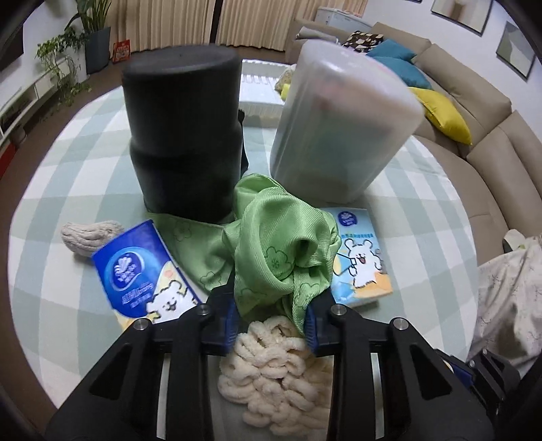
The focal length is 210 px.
Estimate the camera's range to the checked table at (422, 210). Use cm.

22.3 cm

which one closer to camera, the cream chenille mitt at (271, 369) or point (336, 111)?

the cream chenille mitt at (271, 369)

5.7 cm: is the green cloth at (274, 247) farther than that from the camera? (Y/N)

Y

I want to know how far point (161, 349) is from the camera. Use cm.

6.1 cm

